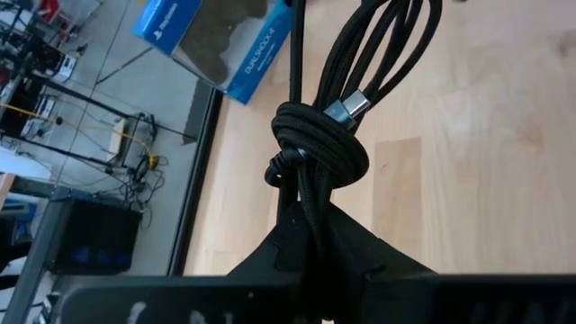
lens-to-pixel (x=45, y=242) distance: 2.09 m
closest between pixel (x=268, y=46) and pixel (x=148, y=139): Pixel (x=268, y=46)
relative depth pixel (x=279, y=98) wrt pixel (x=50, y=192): -1.98 m
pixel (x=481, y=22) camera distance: 0.29 m
